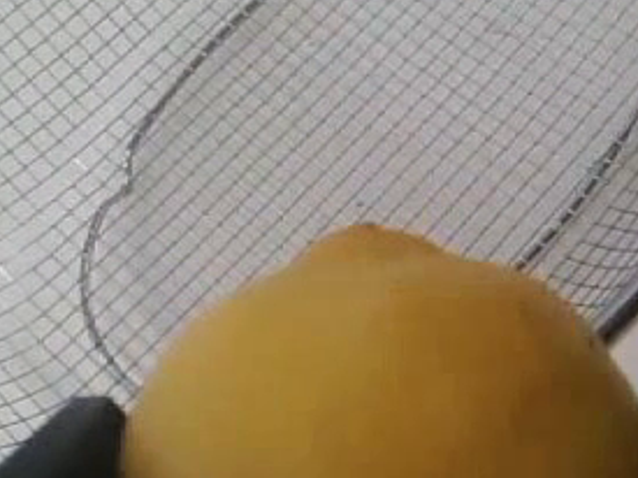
Which is further off, the spot at column 342, row 390 or the spot at column 33, row 261?
Answer: the spot at column 33, row 261
Give me the depth of the spot at column 335, row 377. In cm, please. A rough figure will do.
Answer: 10 cm
Tell me the distance from the viewpoint to the spot at column 493, row 379. In cm, please. A rough figure will do.
Answer: 10 cm
